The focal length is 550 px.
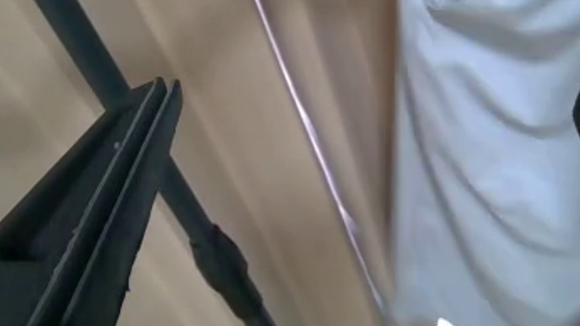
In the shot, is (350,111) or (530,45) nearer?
(530,45)

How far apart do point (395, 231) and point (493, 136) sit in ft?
1.020

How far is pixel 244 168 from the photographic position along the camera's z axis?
74.4 centimetres

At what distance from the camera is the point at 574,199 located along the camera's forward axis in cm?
56.9

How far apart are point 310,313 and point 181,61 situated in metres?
0.567

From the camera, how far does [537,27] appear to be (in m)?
0.450

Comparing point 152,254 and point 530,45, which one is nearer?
point 530,45

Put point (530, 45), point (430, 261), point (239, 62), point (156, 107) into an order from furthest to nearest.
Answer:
point (430, 261), point (239, 62), point (530, 45), point (156, 107)

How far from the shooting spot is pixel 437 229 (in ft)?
2.584

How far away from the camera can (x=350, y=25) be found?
0.647 metres

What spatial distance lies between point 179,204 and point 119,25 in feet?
0.865

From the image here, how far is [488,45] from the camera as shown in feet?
1.659

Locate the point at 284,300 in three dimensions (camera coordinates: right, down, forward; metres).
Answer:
(-0.007, 0.230, 0.949)

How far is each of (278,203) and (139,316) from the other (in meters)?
0.265

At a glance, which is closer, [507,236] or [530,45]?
[530,45]

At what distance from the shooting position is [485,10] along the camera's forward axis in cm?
46.8

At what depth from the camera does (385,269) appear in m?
0.927

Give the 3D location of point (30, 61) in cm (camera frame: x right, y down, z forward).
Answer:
(-24.5, -9.8, 53.0)

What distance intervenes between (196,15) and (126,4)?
0.072 metres

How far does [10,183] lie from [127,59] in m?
0.184

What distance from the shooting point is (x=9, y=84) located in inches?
21.62

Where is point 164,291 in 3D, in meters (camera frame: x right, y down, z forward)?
(-0.178, 0.183, 0.816)

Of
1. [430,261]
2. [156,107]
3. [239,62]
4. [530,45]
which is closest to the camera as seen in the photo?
[156,107]
